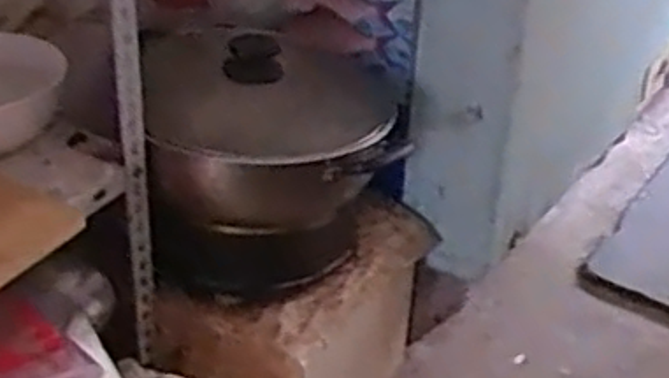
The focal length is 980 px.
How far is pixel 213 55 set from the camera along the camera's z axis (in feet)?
3.768

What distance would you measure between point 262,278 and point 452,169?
0.301m

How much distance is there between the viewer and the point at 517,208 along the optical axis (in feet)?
4.473

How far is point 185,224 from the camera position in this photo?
114.3 centimetres

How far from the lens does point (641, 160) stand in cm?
216.3

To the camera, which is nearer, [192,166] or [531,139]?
[192,166]

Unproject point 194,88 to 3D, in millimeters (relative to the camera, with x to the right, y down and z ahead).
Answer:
(-163, -116, 1141)

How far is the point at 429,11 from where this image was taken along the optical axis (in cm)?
124.1

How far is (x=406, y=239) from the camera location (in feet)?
4.420

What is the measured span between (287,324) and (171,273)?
0.505 feet

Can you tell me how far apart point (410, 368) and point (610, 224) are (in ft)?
1.986

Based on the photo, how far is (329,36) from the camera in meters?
1.306

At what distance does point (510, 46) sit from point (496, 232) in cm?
26.8

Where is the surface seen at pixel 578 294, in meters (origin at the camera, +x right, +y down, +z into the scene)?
(0.420, 0.181, 1.702)

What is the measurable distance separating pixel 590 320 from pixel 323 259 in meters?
0.678

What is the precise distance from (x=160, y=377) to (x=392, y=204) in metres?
0.400

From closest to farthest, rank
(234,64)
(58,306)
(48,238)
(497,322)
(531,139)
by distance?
(48,238)
(58,306)
(234,64)
(531,139)
(497,322)

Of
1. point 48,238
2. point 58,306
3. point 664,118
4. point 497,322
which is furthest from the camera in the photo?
point 664,118

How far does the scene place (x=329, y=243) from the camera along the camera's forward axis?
1.162 metres

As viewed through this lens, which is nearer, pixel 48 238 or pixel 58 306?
pixel 48 238

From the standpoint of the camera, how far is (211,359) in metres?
1.149

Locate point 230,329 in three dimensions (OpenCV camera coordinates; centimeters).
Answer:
(-12.0, 16.2, 114.2)

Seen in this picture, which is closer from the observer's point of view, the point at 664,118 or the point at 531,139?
the point at 531,139
